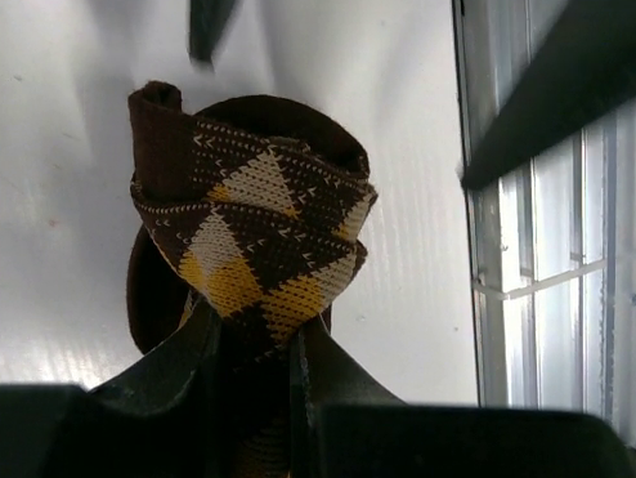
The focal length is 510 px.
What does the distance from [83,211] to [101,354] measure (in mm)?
50

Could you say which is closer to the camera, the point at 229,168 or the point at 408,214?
the point at 229,168

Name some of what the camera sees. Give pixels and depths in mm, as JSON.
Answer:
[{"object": "brown sock", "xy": [250, 213], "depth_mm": 109}, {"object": "argyle sock", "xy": [250, 240], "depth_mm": 109}]

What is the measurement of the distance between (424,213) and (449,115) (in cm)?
4.0

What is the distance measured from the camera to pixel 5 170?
14.8 centimetres

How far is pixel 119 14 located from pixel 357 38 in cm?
8.2

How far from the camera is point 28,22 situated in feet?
0.469

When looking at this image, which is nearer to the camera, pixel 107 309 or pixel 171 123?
pixel 171 123

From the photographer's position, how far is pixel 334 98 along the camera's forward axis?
185 millimetres

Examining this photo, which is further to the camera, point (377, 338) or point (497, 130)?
point (377, 338)

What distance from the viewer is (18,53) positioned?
0.144 metres

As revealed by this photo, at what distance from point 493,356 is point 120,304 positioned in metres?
0.167

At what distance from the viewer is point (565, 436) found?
0.108 feet

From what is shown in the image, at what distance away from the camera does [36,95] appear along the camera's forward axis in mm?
147

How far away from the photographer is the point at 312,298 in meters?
0.113

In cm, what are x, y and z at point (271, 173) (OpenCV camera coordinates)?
(-1.0, -1.4, 10.9)

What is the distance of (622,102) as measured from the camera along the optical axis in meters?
0.089

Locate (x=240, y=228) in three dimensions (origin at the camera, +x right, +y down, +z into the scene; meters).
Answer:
(-0.017, -0.002, 0.110)
